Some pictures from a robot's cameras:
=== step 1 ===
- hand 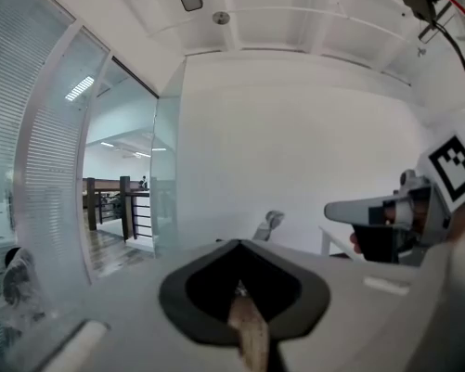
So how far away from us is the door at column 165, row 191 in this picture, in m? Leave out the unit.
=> 1.50
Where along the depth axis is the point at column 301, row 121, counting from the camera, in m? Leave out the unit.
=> 1.53
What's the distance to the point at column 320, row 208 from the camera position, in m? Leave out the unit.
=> 1.49
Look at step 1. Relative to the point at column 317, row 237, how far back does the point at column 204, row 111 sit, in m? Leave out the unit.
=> 0.22
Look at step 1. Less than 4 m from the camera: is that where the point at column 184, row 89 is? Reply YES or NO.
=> YES
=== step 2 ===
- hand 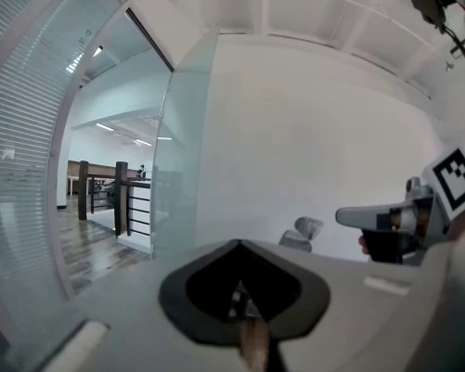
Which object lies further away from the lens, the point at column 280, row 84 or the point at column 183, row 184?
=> point at column 280, row 84
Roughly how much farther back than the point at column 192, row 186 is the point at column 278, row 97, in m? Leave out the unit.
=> 0.20
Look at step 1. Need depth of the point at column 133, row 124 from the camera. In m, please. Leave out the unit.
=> 2.06
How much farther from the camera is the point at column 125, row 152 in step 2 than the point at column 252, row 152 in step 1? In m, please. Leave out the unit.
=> 2.37
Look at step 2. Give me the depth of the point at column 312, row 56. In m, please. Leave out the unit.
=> 1.28
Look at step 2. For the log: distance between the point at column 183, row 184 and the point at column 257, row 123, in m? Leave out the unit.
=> 0.96
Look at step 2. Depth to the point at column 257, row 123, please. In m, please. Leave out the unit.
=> 1.35
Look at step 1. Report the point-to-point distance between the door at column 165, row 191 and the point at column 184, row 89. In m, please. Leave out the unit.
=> 1.56
